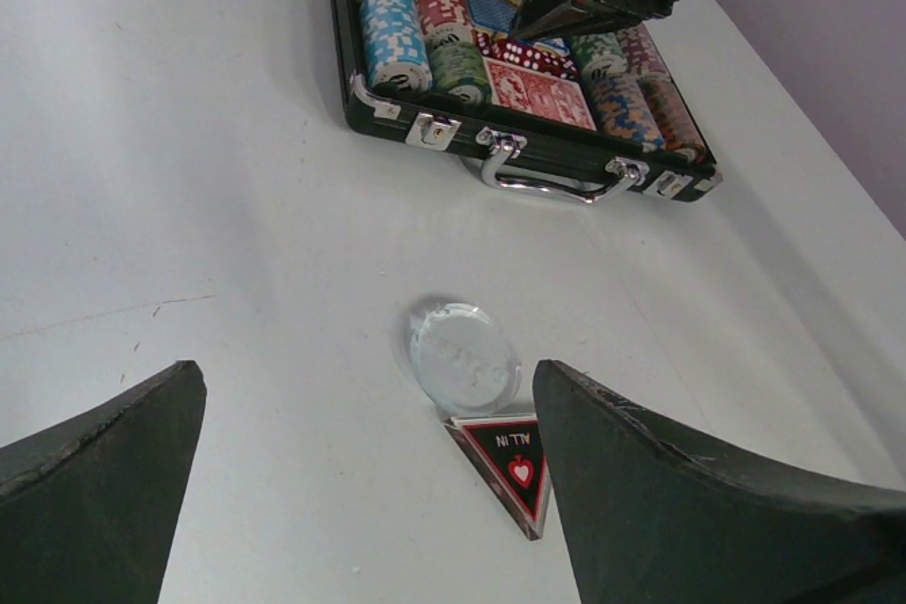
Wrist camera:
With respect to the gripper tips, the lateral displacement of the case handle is 0.086m to the right.
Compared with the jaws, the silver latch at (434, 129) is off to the right.
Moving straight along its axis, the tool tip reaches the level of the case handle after 0.225m.
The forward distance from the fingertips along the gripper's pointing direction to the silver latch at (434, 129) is 0.220m.
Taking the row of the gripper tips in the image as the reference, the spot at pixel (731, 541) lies below it.
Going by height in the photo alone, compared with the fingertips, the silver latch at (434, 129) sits higher.
